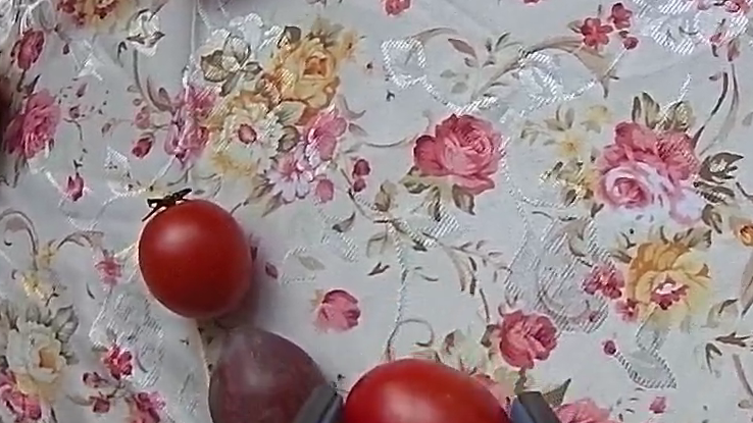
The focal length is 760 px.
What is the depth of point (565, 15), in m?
0.216
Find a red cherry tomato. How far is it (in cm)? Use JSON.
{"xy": [193, 248], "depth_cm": 21.0}
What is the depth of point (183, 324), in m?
0.235
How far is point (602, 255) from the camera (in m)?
0.207
